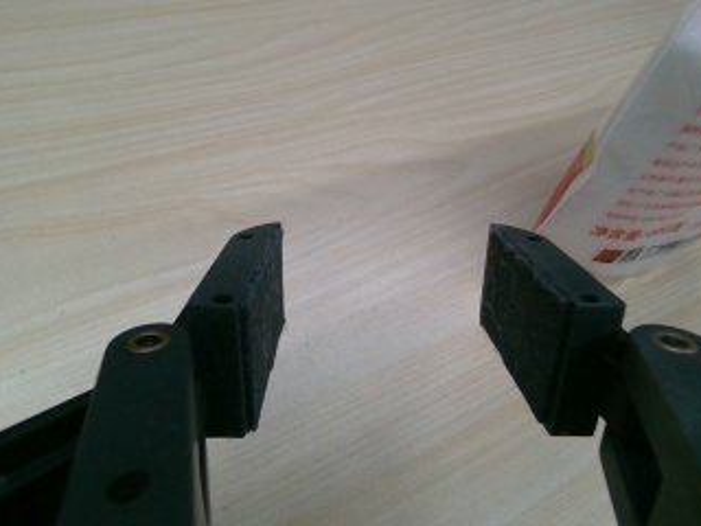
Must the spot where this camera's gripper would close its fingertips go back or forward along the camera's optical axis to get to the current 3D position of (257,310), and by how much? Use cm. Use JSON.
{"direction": "back", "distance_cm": 2.4}

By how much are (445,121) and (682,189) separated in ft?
0.414

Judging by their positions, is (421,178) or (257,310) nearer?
(257,310)

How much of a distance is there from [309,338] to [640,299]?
0.454 ft

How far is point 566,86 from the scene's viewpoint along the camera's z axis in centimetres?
28.5

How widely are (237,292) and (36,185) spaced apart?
0.498ft

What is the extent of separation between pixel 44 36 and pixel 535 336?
0.277m

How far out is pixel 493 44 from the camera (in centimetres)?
30.2

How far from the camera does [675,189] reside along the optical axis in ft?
0.473

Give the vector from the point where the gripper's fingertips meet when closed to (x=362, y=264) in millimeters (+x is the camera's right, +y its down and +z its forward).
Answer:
(-6, -2, 74)

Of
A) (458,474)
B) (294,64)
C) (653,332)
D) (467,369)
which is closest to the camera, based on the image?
(653,332)

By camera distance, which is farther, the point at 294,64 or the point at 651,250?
the point at 294,64

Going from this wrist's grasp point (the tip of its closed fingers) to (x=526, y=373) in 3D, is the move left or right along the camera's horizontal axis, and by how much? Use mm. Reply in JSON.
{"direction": "right", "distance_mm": 23}

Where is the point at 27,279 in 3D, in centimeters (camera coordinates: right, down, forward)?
(-11.0, 0.6, 16.2)

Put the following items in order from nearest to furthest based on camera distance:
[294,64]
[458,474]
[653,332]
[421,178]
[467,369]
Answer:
[653,332] → [458,474] → [467,369] → [421,178] → [294,64]

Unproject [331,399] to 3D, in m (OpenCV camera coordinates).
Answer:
(-0.006, 0.044, 0.152)

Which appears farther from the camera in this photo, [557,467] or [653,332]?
[557,467]

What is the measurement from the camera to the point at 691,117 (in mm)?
122

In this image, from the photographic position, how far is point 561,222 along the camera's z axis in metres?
0.161

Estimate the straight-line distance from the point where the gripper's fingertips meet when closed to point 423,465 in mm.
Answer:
69

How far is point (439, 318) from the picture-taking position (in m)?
0.176

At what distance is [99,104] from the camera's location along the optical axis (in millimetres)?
218

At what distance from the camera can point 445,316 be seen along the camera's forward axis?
0.580 feet

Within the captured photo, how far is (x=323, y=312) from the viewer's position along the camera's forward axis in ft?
0.560

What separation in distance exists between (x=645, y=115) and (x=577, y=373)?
0.084 metres

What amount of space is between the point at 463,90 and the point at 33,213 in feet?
0.711

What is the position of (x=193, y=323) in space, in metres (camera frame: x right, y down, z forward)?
(-0.025, 0.010, 0.077)
